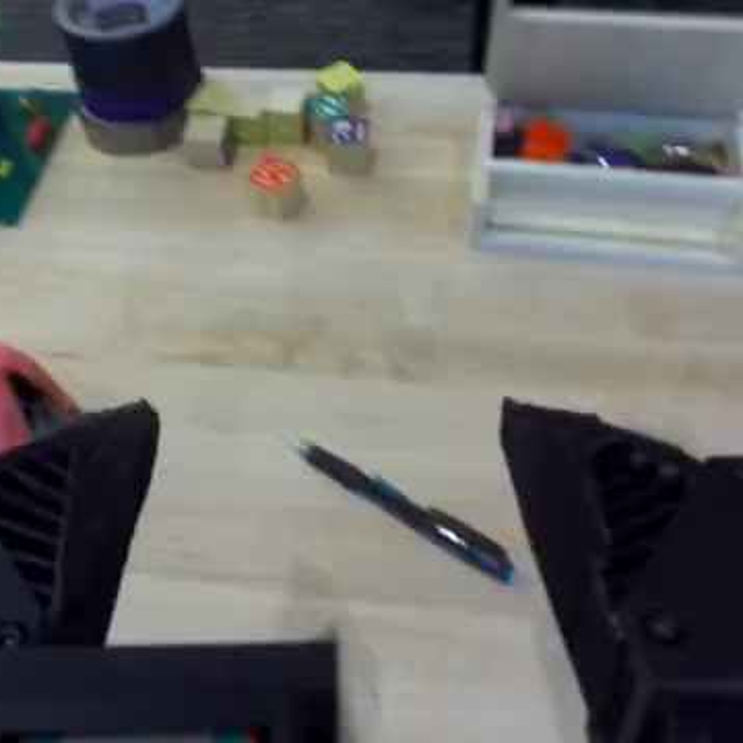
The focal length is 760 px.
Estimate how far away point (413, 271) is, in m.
0.51
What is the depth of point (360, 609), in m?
0.39
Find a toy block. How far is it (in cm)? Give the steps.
Position in the image: (277, 176)
Edge pixels: (277, 157), (277, 217)
Size in the image = 217 − 157 = 60 px
True size ≈ 4.2 cm
Depth = focal length × true size ÷ size in the image = 760 × 4.2 ÷ 60 = 53.2 cm
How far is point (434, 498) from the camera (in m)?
0.42
